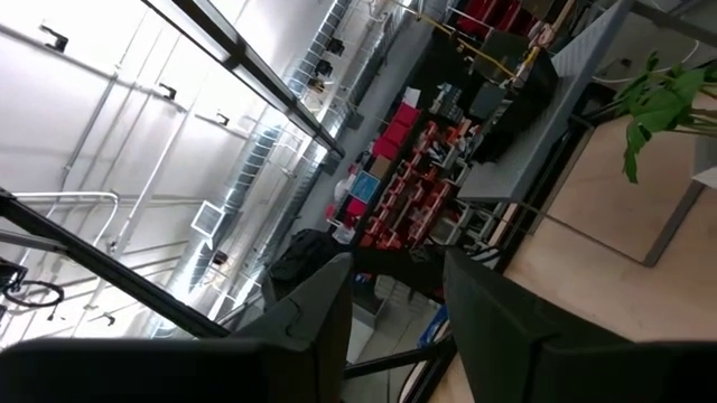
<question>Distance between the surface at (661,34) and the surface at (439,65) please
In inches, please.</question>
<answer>88.0 inches</answer>
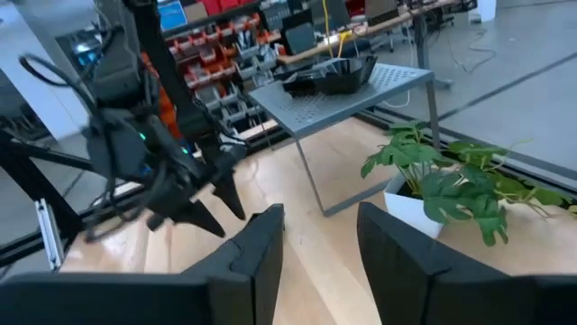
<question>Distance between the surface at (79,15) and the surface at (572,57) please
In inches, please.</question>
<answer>215.8 inches</answer>
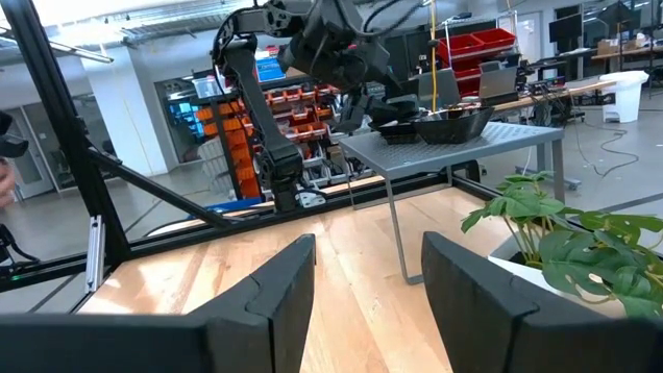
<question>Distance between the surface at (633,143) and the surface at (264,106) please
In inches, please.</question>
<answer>156.3 inches</answer>
